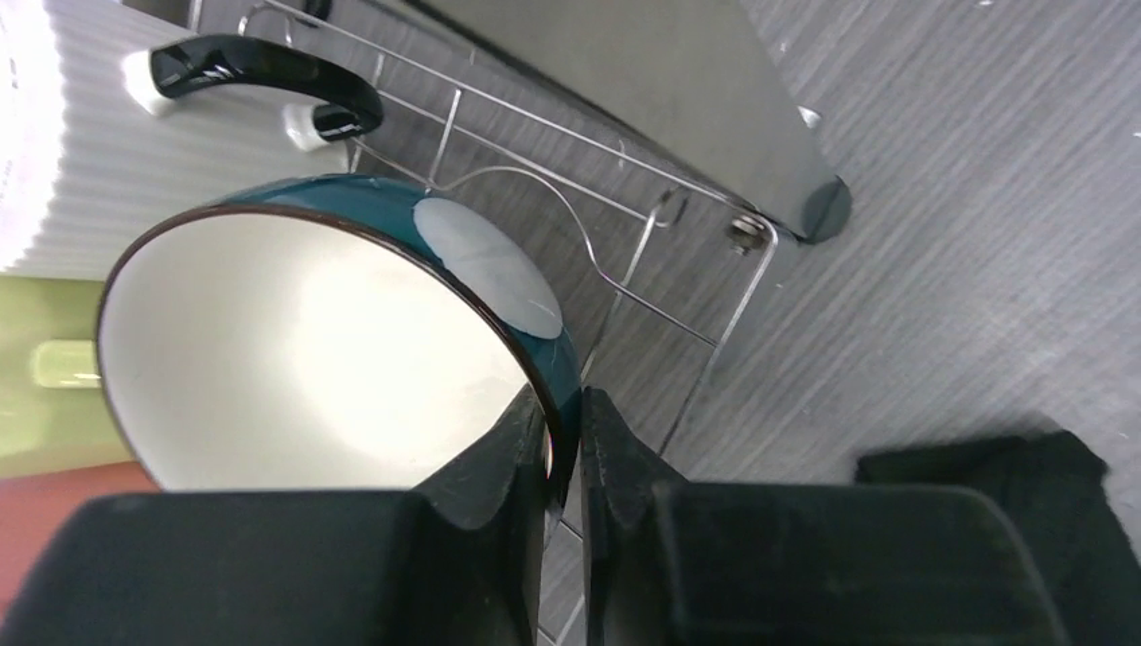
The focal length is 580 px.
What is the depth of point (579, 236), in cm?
22.8
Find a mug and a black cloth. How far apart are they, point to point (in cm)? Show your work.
Mug: pixel (330, 333), depth ≈ 16.1 cm
Black cloth: pixel (1039, 474), depth ≈ 13.9 cm
Difference across the image ≈ 18.4 cm
Depth difference = 16.1 - 13.9 = 2.2 cm
Distance = sqrt(difference across the image^2 + depth difference^2) = sqrt(18.4^2 + 2.2^2) = 18.5 cm
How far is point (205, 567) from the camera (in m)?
0.031
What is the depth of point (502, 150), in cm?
24.1
